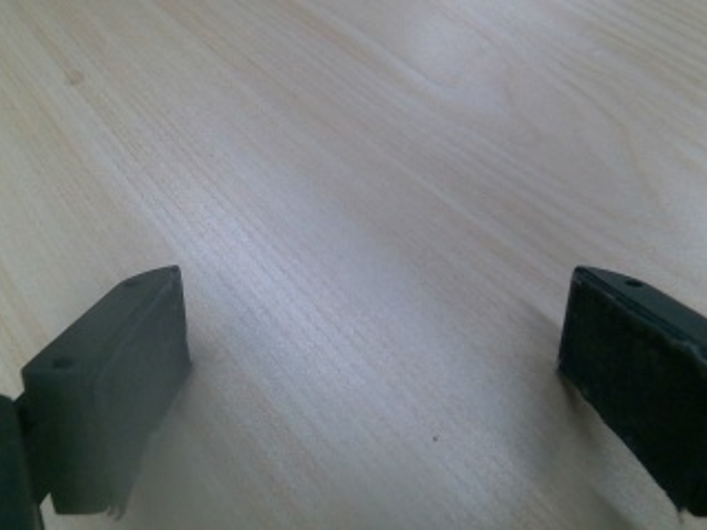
Question: what is distance between the spot at pixel (655,319) and the spot at pixel (471,451)
[inches]
Answer: ~1.7 inches

Question: The spot at pixel (91,193) is how far from the camera, in inches?
Answer: ~4.8 inches

Question: Does the spot at pixel (544,157) or the spot at pixel (12,285) sit farther from the camera?
Answer: the spot at pixel (544,157)

Question: Can you tell how far the spot at pixel (471,451) is from the camera, in inches?
Answer: ~3.8 inches

Question: distance from camera to the spot at pixel (182,80), in inches?
Answer: ~5.6 inches

Question: camera to the spot at pixel (655,319) distance pls
[inches]
Answer: ~2.8 inches

